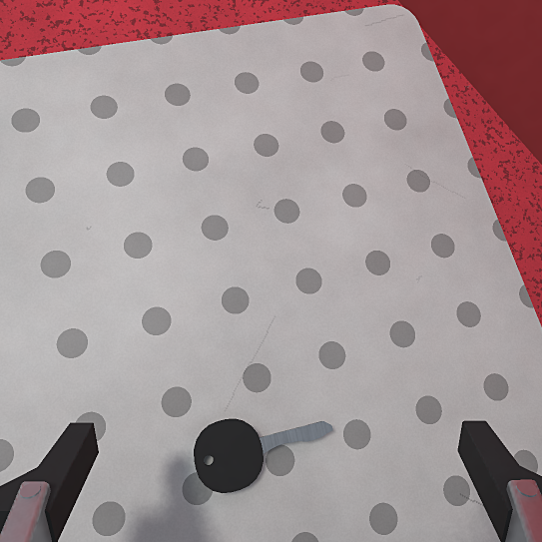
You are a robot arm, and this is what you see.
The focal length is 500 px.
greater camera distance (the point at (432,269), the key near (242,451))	The point at (432,269)
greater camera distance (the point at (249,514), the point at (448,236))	The point at (448,236)
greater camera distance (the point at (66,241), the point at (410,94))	The point at (410,94)
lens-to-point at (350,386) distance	21.8 centimeters
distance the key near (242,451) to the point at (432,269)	12.1 centimeters
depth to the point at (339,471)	20.9 centimeters
